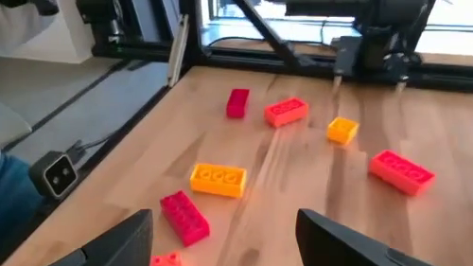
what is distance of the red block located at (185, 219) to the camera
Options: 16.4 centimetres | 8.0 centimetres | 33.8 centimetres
33.8 centimetres

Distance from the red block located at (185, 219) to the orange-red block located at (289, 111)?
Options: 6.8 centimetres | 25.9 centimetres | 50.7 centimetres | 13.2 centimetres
25.9 centimetres

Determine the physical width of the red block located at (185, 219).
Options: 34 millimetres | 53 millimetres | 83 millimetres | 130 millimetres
34 millimetres

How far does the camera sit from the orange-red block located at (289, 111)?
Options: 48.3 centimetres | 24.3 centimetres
48.3 centimetres

